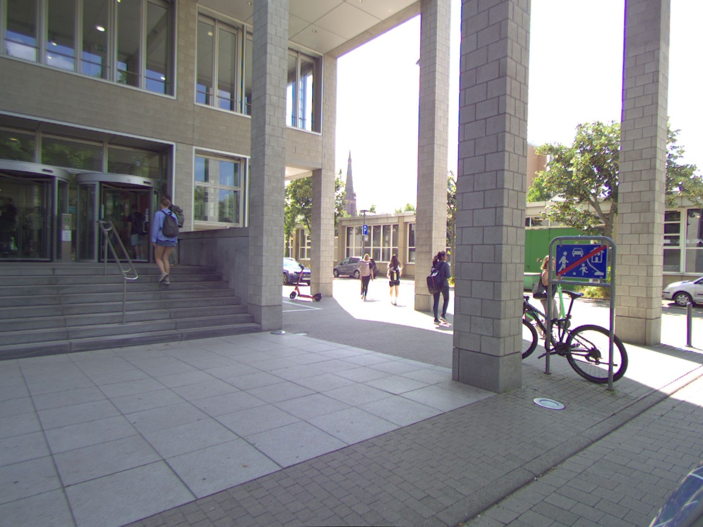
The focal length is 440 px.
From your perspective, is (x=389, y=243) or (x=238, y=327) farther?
(x=389, y=243)

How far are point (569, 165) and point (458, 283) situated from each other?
19500mm

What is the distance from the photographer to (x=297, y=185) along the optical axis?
35040 mm

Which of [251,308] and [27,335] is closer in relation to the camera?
[27,335]

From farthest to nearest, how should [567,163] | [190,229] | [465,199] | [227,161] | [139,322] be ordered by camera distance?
[567,163], [227,161], [190,229], [139,322], [465,199]

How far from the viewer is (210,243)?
36.1 feet

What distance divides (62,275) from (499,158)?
8.35 meters

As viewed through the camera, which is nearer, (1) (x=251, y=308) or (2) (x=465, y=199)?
(2) (x=465, y=199)

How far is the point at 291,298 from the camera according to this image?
15.4 meters

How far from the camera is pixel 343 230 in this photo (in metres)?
39.8

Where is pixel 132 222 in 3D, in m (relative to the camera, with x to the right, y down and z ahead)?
(-6.78, -1.21, 13.49)

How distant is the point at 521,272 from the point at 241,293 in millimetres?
6398

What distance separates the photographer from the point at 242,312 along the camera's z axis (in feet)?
30.7

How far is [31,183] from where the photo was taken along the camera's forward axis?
12.4 meters

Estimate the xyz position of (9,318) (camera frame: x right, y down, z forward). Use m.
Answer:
(-5.52, 0.86, 7.06)

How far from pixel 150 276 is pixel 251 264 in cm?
220

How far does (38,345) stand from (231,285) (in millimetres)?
4030

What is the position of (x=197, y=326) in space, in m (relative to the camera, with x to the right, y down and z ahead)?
(-2.95, 1.17, 8.40)

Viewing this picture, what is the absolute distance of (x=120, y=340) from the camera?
723cm

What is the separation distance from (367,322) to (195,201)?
9.19 meters

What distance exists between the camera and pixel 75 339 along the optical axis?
7.01 metres

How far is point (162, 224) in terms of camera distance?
9066 millimetres

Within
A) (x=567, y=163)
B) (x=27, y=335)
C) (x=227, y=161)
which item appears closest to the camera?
(x=27, y=335)
